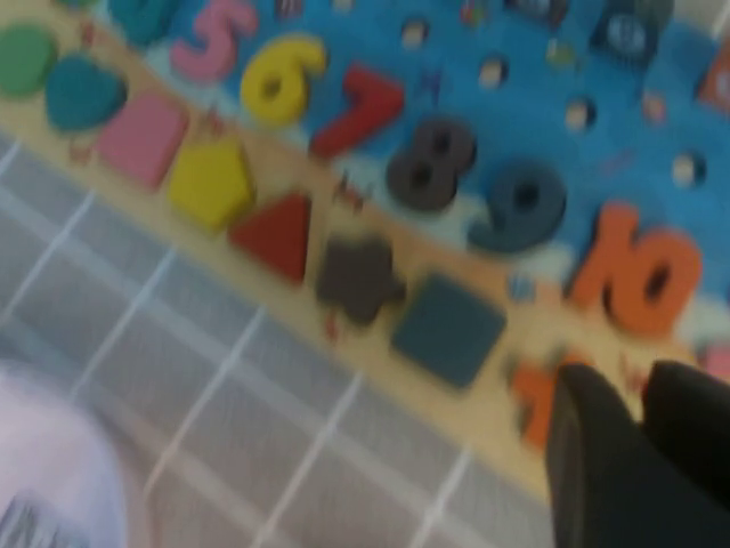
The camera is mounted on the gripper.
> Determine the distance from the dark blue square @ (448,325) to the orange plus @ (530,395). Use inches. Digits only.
1.6
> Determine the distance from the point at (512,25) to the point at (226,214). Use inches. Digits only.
5.7
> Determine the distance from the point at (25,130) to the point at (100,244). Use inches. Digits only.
2.9
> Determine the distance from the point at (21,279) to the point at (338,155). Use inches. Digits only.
5.8
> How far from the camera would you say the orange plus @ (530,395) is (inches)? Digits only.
9.8
